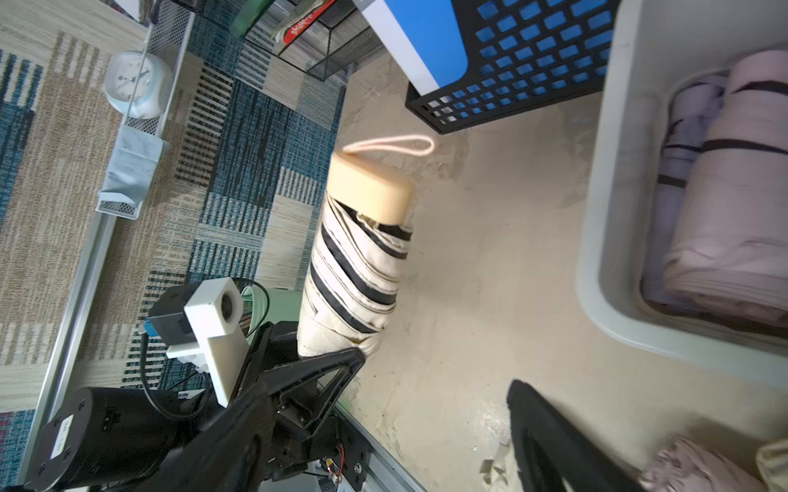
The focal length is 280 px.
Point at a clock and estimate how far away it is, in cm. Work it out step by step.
Location: (127, 67)
Edge pixels: (128, 114), (145, 57)
Size in the image = sqrt((145 - 128)**2 + (114 - 57)**2) = 59 px
True size ~ 9.5 cm
Depth = focal length * true size / size in the image = 280 * 9.5 / 59 = 45.1 cm
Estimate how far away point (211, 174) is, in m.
0.62
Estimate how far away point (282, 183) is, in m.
0.72
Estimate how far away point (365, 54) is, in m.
0.66
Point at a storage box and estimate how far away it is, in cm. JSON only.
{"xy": [677, 39], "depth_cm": 19.2}
